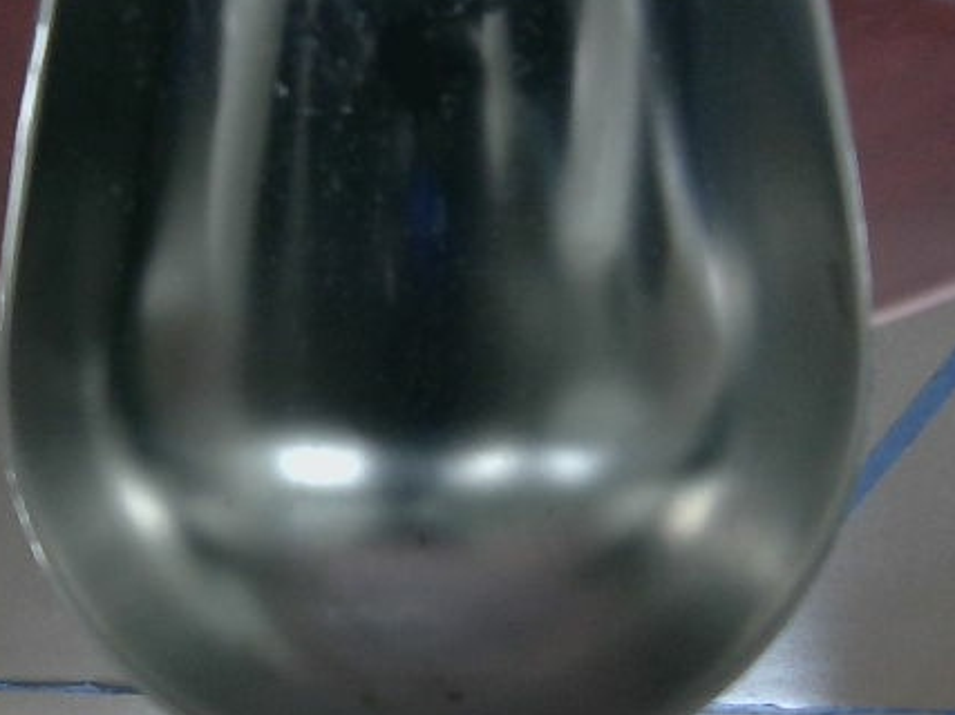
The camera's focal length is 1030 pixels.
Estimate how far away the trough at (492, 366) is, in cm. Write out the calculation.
Actual size ≈ 9.8 cm
Edges: (5, 366), (866, 366)
Size in the image = 866 − 5 = 861 px
Distance from the camera = focal length × actual size ÷ size in the image = 1030 × 9.8 ÷ 861 = 11.7 cm
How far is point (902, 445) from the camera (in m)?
0.32
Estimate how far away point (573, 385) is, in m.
0.12
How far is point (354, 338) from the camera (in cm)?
11.9
